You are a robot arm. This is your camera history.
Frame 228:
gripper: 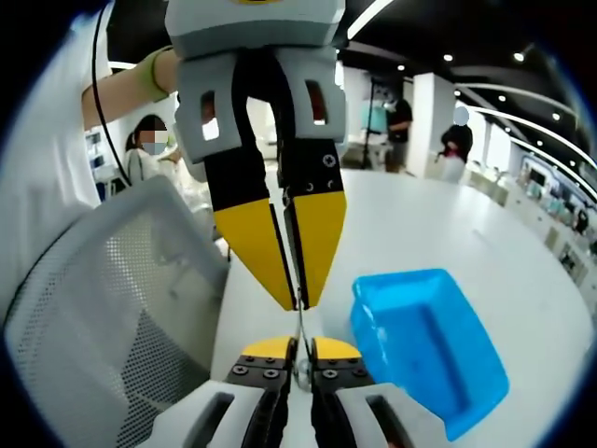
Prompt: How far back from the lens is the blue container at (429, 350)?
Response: Maybe 152 mm.

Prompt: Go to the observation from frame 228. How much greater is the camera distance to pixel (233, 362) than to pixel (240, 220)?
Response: 88 mm, approximately.

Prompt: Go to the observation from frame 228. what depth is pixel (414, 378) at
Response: 130 mm or so.

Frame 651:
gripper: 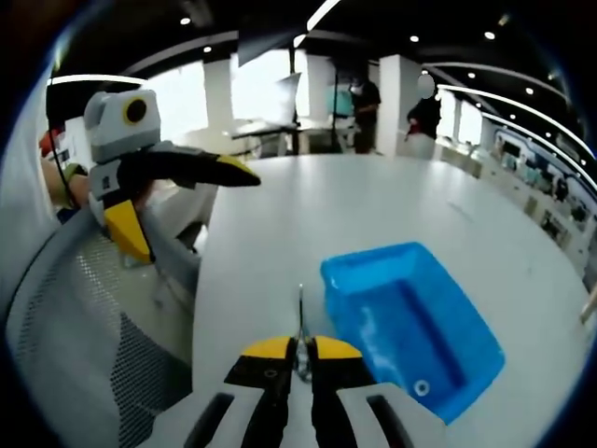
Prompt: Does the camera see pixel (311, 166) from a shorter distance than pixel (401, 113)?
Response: yes

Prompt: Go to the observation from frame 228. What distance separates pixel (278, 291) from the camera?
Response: Somewhere near 74 mm.

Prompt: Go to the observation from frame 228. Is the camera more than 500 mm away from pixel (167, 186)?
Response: no

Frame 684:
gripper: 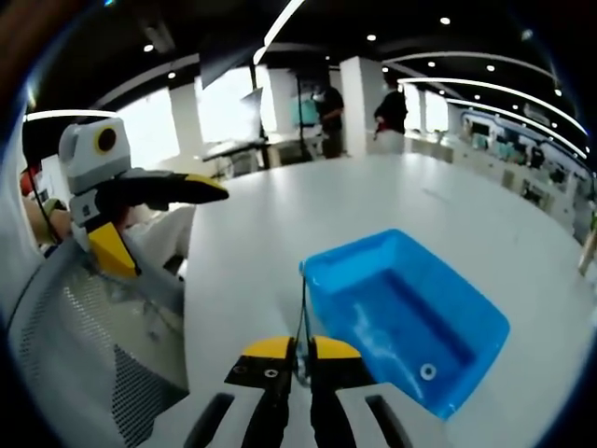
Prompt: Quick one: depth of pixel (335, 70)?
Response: It's about 3236 mm away.

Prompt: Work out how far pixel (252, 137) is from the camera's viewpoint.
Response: Roughly 786 mm from the viewpoint.

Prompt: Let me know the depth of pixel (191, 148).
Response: Maybe 3294 mm.

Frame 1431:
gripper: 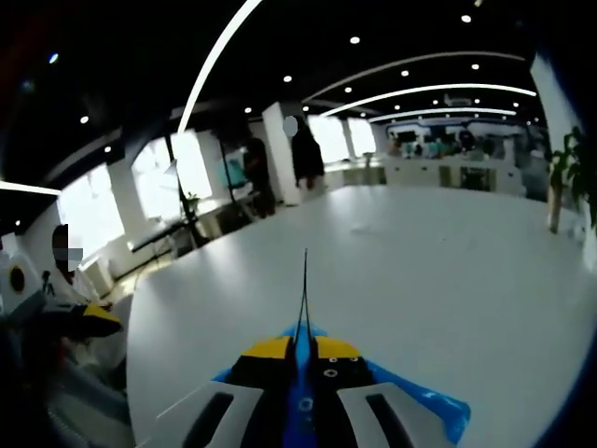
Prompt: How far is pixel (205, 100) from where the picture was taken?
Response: 2603 mm or so.

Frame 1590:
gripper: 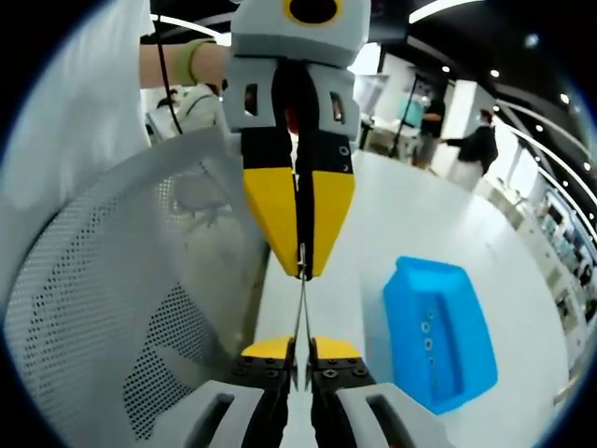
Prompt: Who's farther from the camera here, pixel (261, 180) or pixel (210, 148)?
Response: Pixel (210, 148) is more distant.

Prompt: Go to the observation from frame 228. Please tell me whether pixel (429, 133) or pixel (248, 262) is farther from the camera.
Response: It would be pixel (429, 133).

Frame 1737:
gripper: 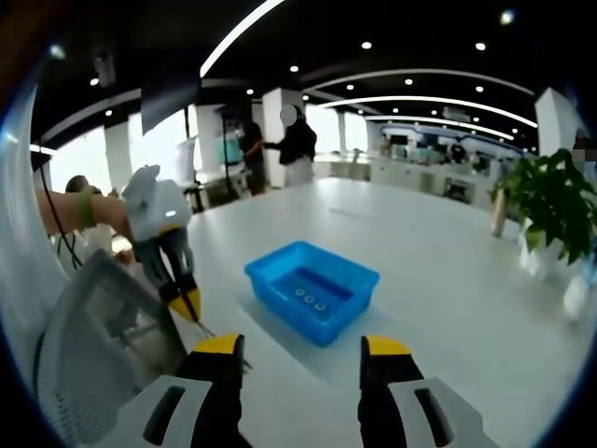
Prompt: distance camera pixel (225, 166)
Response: That's 1847 mm.

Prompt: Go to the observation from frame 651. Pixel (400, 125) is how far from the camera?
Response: Looks like 2914 mm.

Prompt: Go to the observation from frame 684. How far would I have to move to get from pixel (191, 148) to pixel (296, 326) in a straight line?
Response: The distance is about 4301 mm.

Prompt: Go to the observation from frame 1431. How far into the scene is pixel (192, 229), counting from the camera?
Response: That's 861 mm.

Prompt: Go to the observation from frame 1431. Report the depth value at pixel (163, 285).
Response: 434 mm or so.

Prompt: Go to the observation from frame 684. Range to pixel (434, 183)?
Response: I'd say 500 mm.

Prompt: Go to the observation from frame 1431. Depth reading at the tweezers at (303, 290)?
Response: 308 mm.

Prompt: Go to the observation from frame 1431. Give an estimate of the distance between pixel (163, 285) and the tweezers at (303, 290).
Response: Best guess: 399 mm.

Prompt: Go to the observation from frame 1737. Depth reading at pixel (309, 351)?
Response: Looks like 213 mm.

